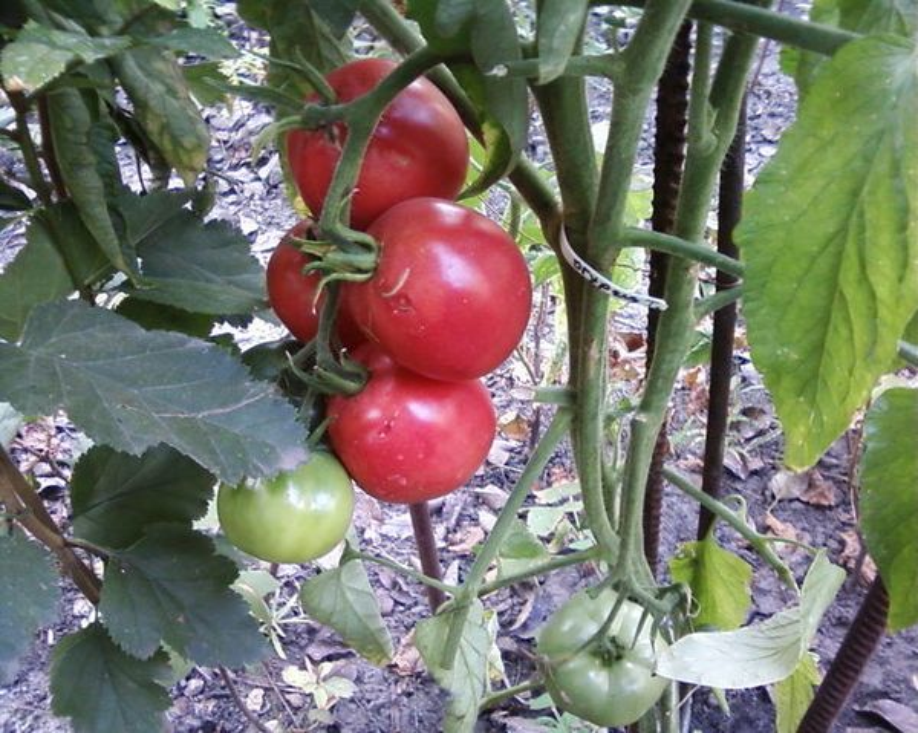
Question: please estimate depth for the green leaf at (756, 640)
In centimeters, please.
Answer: ~63.6 centimeters.

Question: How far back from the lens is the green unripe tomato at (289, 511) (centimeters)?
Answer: ~60.6 centimeters.

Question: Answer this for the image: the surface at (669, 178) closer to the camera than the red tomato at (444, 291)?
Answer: No.

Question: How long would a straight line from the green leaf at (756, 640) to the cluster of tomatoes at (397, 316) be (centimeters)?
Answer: ~22.3 centimeters.

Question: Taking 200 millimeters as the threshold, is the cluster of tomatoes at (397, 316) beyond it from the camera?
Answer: Yes.

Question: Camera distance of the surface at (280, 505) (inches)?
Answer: ~23.9 inches.

